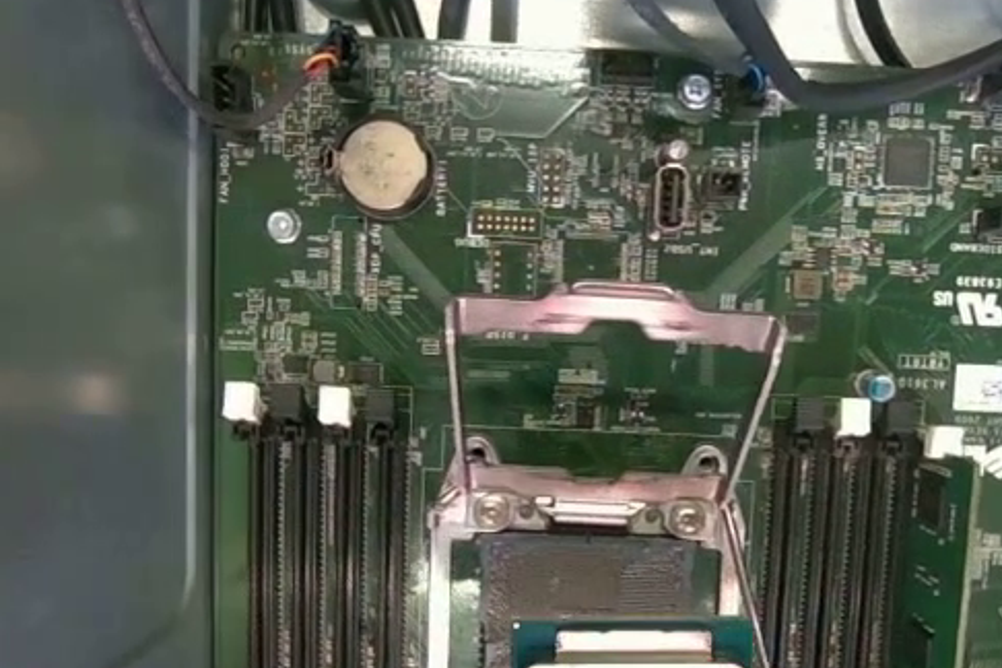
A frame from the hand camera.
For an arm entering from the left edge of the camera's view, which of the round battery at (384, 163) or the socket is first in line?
the round battery
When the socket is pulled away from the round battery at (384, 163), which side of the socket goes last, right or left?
left
